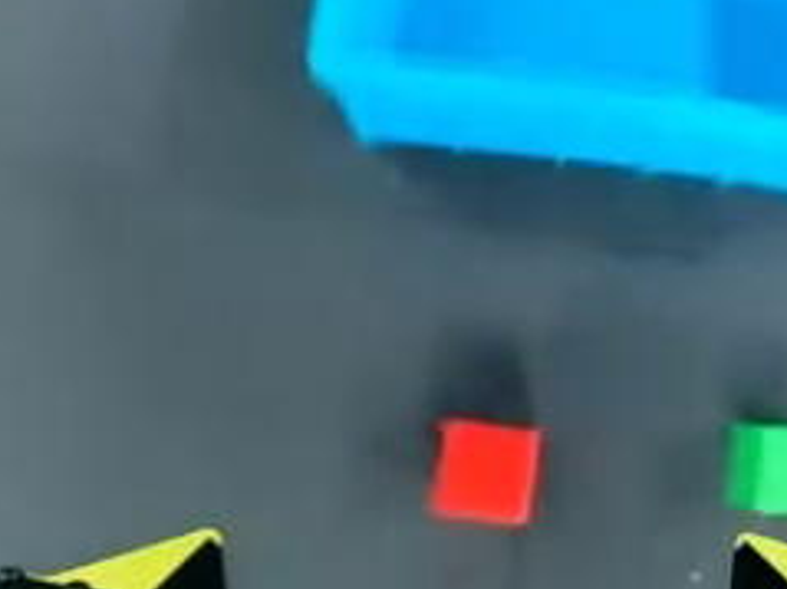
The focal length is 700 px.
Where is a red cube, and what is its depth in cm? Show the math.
Position in the image: (488, 462)
Edge pixels: (479, 520), (492, 425)
Apparent size = sqrt((492 - 479)**2 + (520 - 425)**2) = 96 px
Actual size ~ 3.1 cm
Distance = focal length * actual size / apparent size = 700 * 3.1 / 96 = 22.6 cm
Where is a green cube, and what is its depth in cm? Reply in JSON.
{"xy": [782, 472], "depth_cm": 21.7}
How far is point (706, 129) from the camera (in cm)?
19.8
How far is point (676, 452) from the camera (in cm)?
24.5
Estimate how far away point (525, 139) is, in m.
0.24
